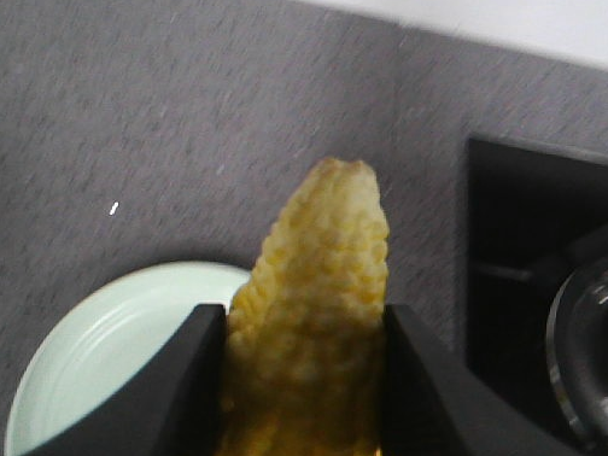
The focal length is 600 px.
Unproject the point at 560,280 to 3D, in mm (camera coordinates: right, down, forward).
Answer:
(191, 39, 449)

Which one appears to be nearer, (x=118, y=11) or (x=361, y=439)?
(x=361, y=439)

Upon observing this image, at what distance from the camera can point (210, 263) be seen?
415 millimetres

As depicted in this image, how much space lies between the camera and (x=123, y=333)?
0.381m

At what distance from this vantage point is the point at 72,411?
14.27 inches

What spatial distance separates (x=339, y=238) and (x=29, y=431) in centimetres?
31.5

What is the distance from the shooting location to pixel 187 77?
1.521 ft

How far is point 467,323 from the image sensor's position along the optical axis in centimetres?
42.9

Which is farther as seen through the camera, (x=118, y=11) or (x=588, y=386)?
(x=118, y=11)

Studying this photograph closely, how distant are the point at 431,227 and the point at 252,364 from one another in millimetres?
365

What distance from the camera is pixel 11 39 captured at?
45.0 cm

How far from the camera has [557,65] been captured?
1.741 feet

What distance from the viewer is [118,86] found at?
45.1 cm

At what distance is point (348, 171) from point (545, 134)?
446mm

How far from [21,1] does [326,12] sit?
245mm

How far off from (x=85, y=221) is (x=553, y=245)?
34.4cm

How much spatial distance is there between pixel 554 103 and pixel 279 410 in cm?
48.7

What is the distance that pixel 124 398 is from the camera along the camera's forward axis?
0.083 m

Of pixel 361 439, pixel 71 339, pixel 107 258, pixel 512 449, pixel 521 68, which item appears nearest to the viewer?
pixel 512 449

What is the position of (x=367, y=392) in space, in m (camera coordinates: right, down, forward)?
(0.011, 0.029, 0.107)

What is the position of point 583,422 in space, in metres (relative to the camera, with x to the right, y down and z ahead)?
(0.186, 0.130, 0.408)

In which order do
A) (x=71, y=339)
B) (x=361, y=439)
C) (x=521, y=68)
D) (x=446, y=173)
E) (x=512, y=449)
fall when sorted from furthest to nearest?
(x=521, y=68) → (x=446, y=173) → (x=71, y=339) → (x=361, y=439) → (x=512, y=449)
